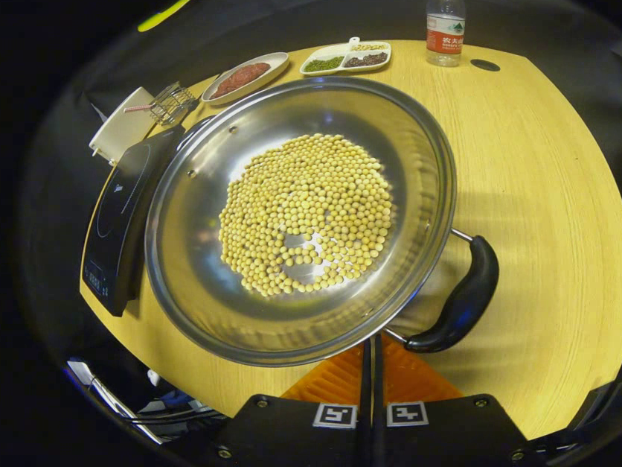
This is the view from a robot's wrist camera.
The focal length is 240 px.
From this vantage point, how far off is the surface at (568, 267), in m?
0.119 m

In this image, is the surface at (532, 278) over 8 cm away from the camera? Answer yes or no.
Yes

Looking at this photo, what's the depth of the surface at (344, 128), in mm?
212 mm

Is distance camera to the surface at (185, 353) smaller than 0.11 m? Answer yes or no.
No

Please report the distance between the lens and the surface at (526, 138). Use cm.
17.7 cm

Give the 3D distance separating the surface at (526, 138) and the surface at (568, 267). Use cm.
18.3 cm

